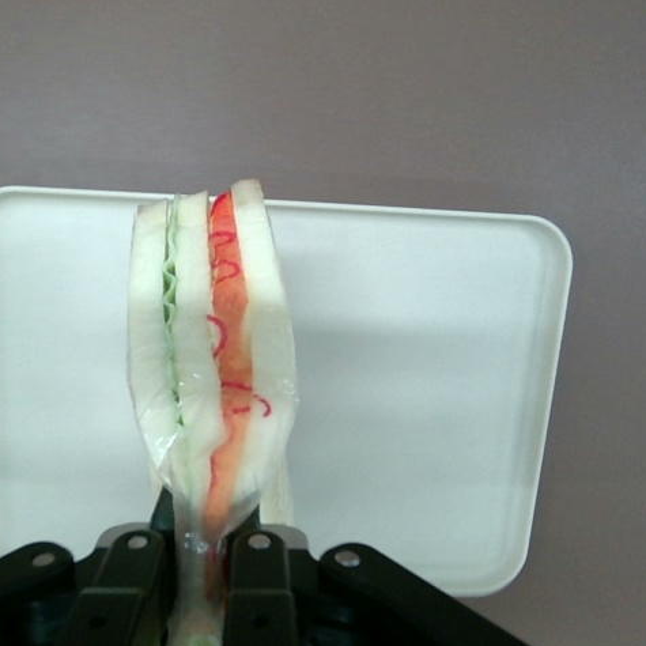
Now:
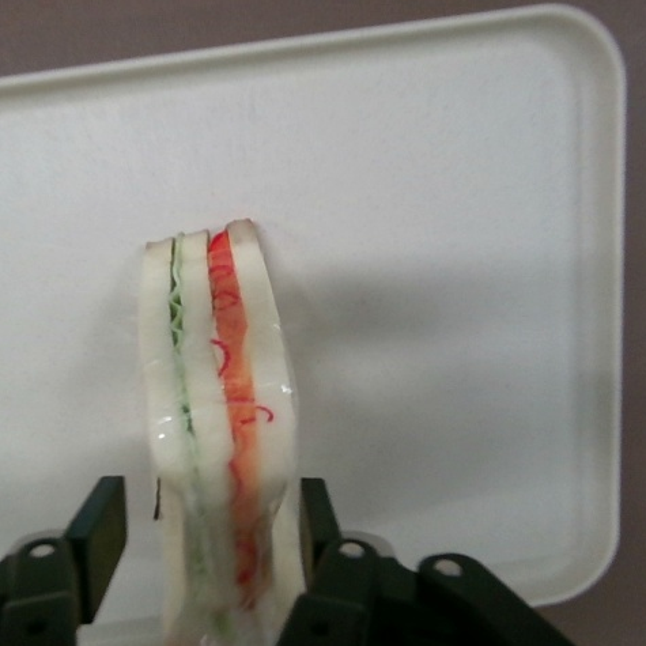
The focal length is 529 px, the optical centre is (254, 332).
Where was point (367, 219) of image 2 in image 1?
[404, 320]
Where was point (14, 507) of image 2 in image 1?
[130, 468]
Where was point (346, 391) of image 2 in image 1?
[369, 428]
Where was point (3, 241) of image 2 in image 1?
hidden
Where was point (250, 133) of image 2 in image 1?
[342, 254]
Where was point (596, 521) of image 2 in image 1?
[516, 546]
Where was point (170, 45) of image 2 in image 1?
[304, 191]
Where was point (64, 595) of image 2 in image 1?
on the gripper
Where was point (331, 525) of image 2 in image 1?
on the gripper
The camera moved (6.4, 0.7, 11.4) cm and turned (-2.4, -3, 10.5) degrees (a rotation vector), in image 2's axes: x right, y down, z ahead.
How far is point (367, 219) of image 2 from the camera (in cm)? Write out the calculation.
Same point in image 1: (404, 320)
Lens distortion: small
With the camera's turn undone = (404, 320) rotated by (2.4, 3, -10.5) degrees = (428, 267)
Disparity in x = 428 − 367 = 61 px
Pixels from centre = 428 − 254 = 174 px
Depth = (focal length × move right − pixels from centre × move ahead) / disparity = (529 × 6.4 − 174 × 11.4) / 61 = (3385.6 − 1983.6) / 61 = 1402 / 61 = 23.0 cm
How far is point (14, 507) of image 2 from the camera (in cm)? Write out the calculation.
Same point in image 1: (130, 468)
Lens distortion: small
With the camera's turn undone = (130, 468) rotated by (2.4, 3, -10.5) degrees = (184, 461)
Disparity in x = 184 − 14 = 170 px
Pixels from centre = 184 − 254 = -70 px
Depth = (focal length × move right − pixels from centre × move ahead) / disparity = (529 × 6.4 − (-70) × 11.4) / 170 = (3385.6 − (-798)) / 170 = 4183.6 / 170 = 24.6 cm
